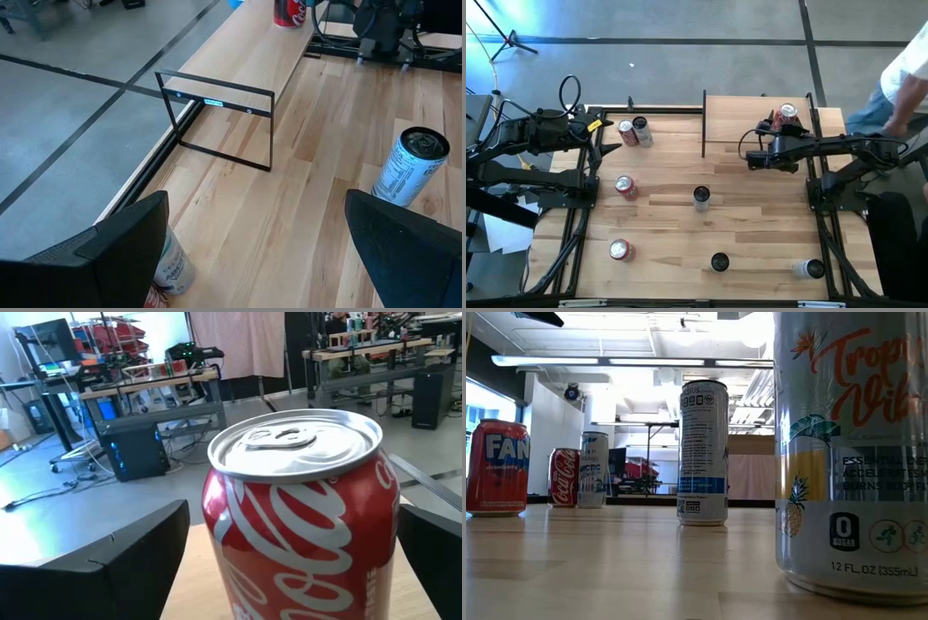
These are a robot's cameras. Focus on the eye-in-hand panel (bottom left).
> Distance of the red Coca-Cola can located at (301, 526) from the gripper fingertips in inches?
1.7 inches
